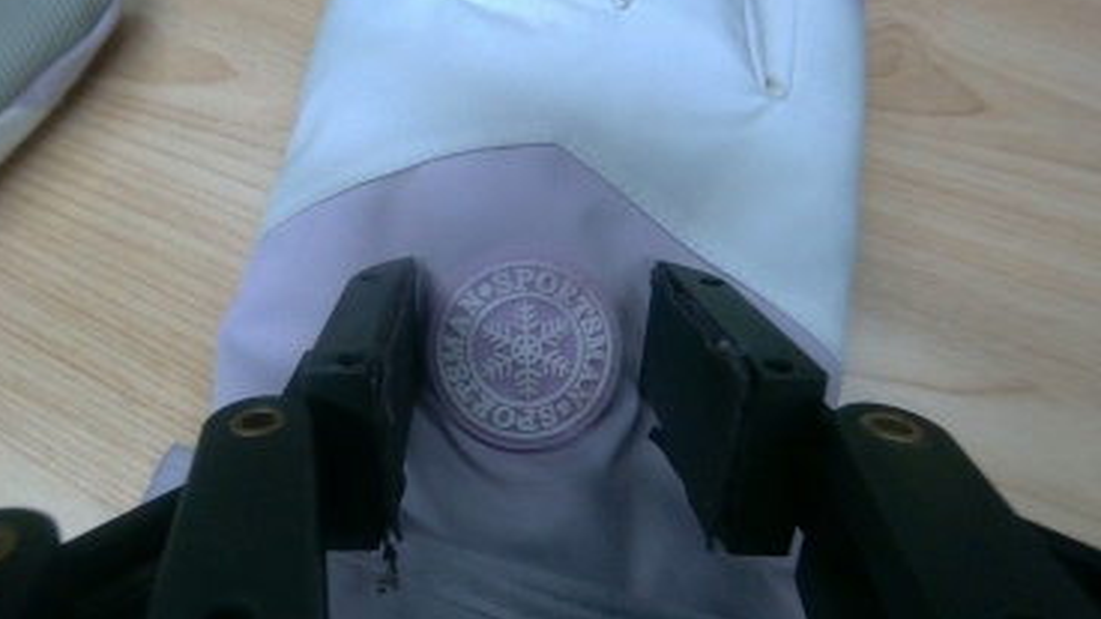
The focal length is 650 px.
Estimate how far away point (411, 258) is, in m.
0.104
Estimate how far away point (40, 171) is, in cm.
14.9
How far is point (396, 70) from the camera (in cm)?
11.9
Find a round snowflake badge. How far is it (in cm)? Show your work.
Pixel: (525, 357)
Edges: (526, 261), (526, 450)
Apparent size = 450 - 261 = 189 px
Real size ≈ 2.8 cm
Depth = focal length × real size / apparent size = 650 × 2.8 / 189 = 9.6 cm
